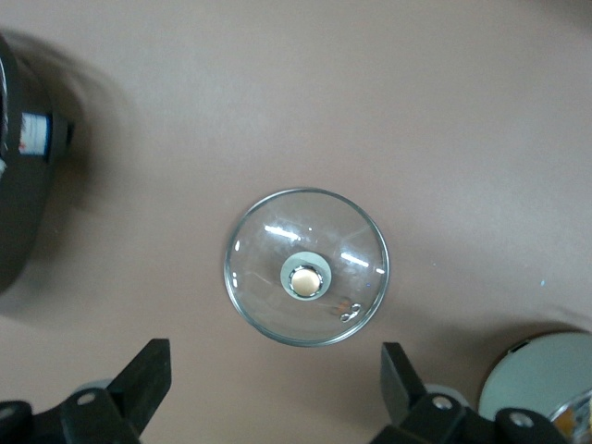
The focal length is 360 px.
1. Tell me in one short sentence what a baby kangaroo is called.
A baby kangaroo is called a joey.
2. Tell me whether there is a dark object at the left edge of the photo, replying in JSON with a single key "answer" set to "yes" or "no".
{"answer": "yes"}
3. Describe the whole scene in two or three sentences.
A clear glass lid with a central knob lies on a plain beige surface, between and just beyond two black gripper fingers. A dark object with a pale label is partly visible at the left edge, and a pale green rounded object is cut off at the lower right.
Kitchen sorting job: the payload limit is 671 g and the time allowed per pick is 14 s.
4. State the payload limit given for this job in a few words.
671 g
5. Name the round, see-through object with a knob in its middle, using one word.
Lid
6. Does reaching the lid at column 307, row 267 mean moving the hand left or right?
I'd say right.
